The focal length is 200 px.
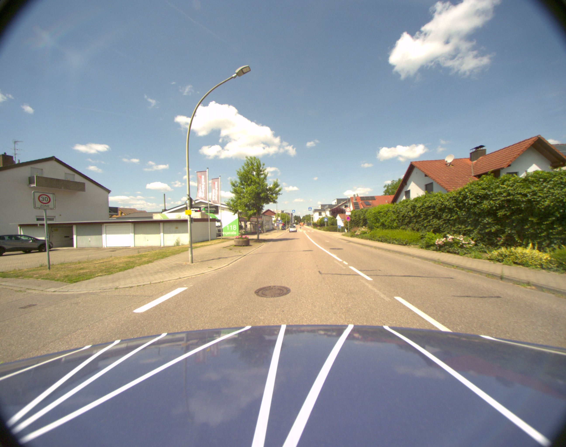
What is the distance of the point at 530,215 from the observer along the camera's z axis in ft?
21.1

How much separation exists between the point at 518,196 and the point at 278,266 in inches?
336

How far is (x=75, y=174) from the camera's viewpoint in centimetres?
2588

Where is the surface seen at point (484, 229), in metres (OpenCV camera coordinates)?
(8.10, 0.15, 8.04)

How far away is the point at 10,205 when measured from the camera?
20888 millimetres

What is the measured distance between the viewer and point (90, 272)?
7.67m

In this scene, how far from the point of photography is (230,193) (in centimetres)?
1901

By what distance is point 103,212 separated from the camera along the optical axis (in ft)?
94.3

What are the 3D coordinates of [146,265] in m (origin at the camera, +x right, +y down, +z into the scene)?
(-6.19, 1.79, 8.95)

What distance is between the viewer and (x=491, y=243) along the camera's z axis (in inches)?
314

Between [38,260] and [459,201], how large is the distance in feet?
78.7

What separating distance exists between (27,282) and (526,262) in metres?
16.4

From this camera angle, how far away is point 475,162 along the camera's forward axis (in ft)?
62.6

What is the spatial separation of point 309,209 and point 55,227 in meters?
40.9

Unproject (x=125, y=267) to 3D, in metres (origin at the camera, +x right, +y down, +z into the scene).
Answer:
(-6.91, 1.79, 8.65)

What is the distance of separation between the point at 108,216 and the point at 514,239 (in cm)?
4070

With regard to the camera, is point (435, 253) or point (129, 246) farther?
point (129, 246)

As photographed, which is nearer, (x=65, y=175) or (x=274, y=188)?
(x=274, y=188)

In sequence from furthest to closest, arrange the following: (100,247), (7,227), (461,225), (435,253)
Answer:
1. (7,227)
2. (100,247)
3. (435,253)
4. (461,225)

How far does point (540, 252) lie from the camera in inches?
251

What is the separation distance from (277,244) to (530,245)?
46.2ft

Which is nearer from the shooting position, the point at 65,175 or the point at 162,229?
the point at 162,229

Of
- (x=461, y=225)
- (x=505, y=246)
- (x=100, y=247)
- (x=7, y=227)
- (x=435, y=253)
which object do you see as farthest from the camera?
(x=7, y=227)
